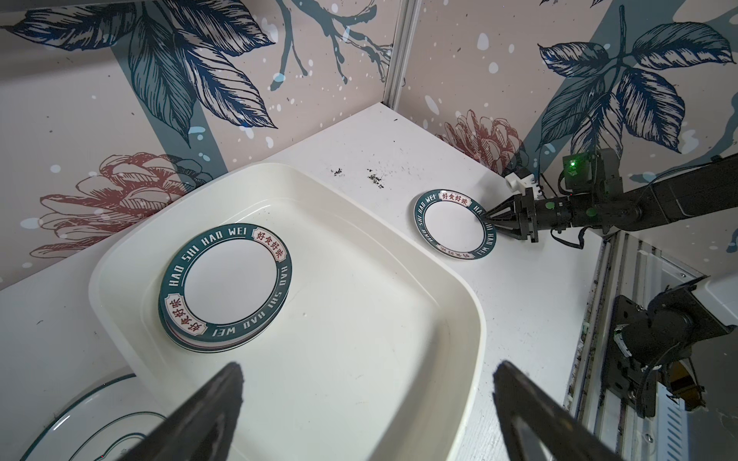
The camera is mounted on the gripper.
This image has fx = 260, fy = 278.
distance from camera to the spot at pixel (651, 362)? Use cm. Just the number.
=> 40.8
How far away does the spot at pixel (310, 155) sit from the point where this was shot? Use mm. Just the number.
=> 638
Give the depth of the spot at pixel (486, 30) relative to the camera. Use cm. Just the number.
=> 60.8
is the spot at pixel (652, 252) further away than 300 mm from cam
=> yes
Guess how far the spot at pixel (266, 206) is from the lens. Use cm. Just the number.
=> 51.0
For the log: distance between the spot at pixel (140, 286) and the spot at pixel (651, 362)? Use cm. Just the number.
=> 78.1
